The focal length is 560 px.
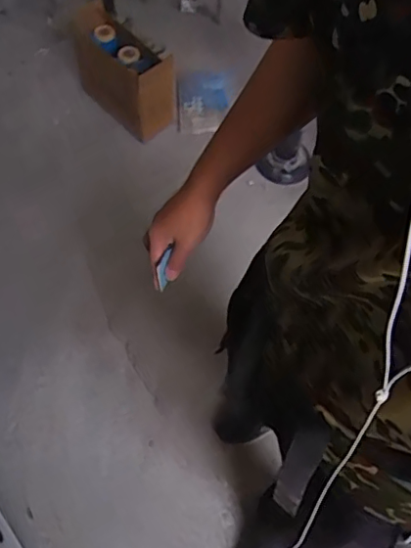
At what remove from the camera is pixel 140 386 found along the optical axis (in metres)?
1.461

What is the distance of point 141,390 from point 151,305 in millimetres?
239

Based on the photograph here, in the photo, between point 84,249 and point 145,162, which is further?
point 145,162

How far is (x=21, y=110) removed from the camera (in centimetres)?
188.3

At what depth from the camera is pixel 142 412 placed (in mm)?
1410

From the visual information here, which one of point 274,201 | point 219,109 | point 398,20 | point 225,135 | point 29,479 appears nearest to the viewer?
point 398,20

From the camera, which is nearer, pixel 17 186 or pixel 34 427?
pixel 34 427

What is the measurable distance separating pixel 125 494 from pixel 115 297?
50.6 cm

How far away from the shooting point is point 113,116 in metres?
1.865

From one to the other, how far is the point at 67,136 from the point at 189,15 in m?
0.785

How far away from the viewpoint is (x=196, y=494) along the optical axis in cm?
132.9

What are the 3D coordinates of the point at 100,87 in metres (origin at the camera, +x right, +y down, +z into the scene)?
(-0.353, -0.627, 1.858)

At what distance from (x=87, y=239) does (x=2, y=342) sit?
36.6 cm

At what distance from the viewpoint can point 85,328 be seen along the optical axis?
1.500 meters

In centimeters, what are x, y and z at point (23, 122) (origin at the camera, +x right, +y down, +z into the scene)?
(-60.2, -50.2, 183.5)

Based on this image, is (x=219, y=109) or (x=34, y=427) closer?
(x=34, y=427)

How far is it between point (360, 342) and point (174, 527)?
1.045 metres

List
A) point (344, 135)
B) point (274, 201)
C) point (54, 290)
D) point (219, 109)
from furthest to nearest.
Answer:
point (219, 109), point (274, 201), point (54, 290), point (344, 135)

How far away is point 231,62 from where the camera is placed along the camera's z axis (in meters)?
2.038

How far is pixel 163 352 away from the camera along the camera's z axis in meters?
1.519

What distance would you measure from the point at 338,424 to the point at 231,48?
1.791 m

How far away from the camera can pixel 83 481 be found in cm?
129.9

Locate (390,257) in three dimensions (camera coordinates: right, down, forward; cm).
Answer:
(10.1, -0.9, 30.8)
